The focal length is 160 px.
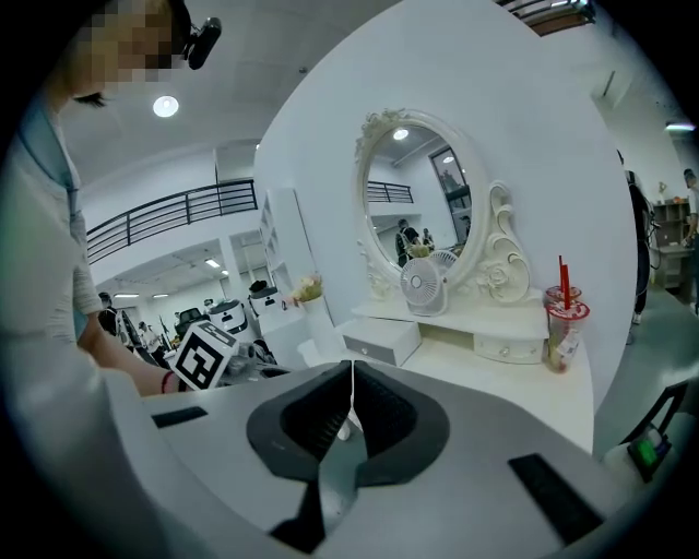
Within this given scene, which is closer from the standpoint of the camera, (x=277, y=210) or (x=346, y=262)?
(x=346, y=262)

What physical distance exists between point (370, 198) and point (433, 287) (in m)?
0.491

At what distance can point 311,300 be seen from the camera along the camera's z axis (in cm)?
54.5

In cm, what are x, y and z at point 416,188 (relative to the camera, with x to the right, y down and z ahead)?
(22.4, -32.5, 52.1)

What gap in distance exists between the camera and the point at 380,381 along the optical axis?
0.079 meters

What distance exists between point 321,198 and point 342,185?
26.1 centimetres

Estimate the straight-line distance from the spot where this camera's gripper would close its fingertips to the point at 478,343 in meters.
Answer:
0.417

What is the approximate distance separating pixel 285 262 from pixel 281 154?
1218mm

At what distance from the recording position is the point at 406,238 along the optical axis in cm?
62.8

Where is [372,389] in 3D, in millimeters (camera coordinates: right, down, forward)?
(11, 62, 83)

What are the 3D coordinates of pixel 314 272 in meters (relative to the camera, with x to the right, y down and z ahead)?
(-0.348, -0.066, 1.432)

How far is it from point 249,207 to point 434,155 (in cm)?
397.7

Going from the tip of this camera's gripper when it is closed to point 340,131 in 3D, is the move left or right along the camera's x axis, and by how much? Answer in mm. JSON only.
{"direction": "left", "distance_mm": 60}

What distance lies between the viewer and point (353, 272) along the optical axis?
37.77 inches

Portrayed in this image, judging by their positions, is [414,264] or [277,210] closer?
[414,264]

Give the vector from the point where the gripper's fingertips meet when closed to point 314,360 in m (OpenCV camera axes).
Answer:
(-0.148, 0.266, 0.495)

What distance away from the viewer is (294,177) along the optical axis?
1294mm

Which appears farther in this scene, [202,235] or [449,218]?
[202,235]

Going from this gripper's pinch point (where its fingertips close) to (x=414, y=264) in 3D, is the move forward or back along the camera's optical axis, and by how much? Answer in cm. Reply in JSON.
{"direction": "forward", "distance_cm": 40.3}

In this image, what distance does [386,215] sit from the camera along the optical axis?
67.1 centimetres

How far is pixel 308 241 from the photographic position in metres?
1.409

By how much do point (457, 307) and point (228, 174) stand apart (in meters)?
4.925

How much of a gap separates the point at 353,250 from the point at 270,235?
3.549 feet

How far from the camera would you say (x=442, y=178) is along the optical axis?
0.433 m

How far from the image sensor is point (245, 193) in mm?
3134

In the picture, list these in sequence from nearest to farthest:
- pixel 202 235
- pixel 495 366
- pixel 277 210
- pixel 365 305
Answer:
pixel 495 366 → pixel 365 305 → pixel 277 210 → pixel 202 235

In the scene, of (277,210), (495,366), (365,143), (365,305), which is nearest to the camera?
(495,366)
